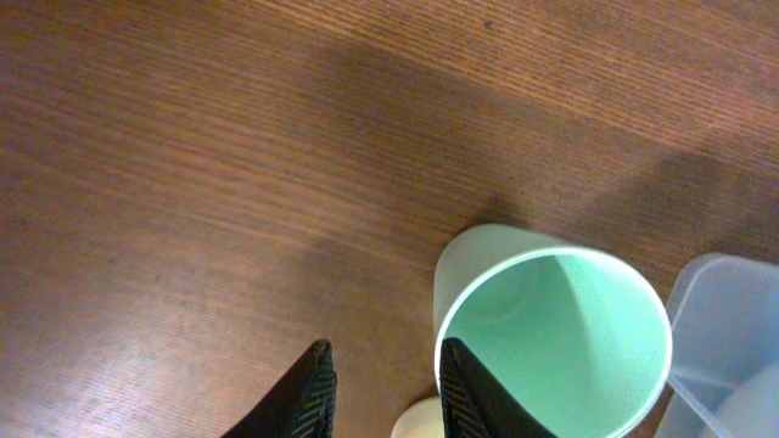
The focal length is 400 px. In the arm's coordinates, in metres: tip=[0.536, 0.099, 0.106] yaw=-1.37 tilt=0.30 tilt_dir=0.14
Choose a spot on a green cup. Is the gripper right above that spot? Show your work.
Green cup: pixel (554, 340)
Spot straight below the gripper: (385, 249)
Gap right in the picture ≈ 0.075 m
Gap up in the picture ≈ -0.032 m
Picture right, in the arm's axes = (cos(yaw), sin(yaw)) = (cos(-1.37), sin(-1.37)) = (0.199, -0.980)
Picture up, in the arm's axes = (-sin(yaw), cos(yaw)) = (0.980, 0.199)
Move = gap right · picture right + gap up · picture up = 0.075 · (0.199, -0.980) + (-0.032) · (0.980, 0.199) = (-0.016, -0.080) m
New position = tip + move = (0.536, 0.099) + (-0.016, -0.080) = (0.520, 0.019) m
Length of the move = √((-0.016)² + (-0.080)²) = 0.082 m
Lined up (within 0.02 m)? 0.082 ≥ 0.02, so no
